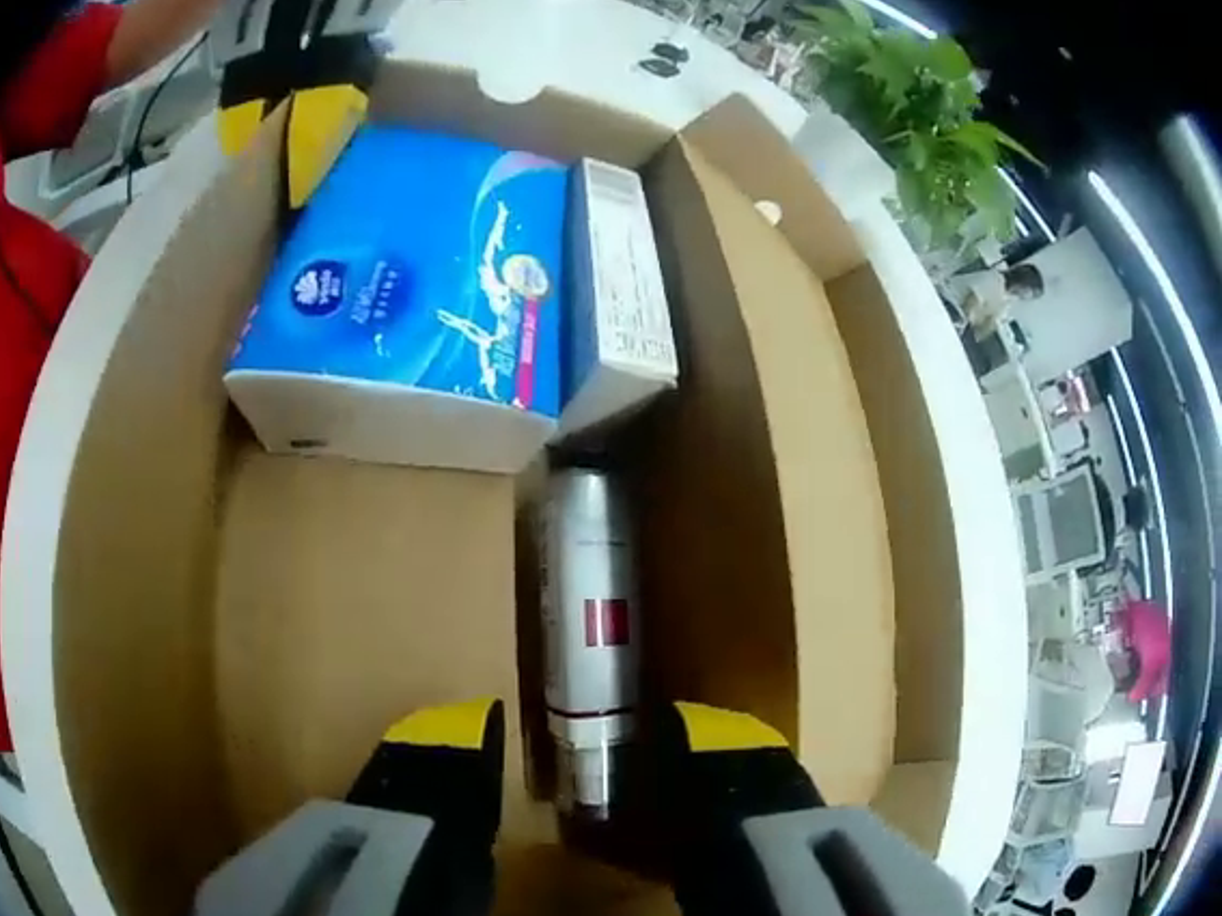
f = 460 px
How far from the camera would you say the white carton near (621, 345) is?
13.0 centimeters
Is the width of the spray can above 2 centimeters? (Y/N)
Y
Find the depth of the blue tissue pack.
10.8 centimeters
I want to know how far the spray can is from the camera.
14.8 centimeters
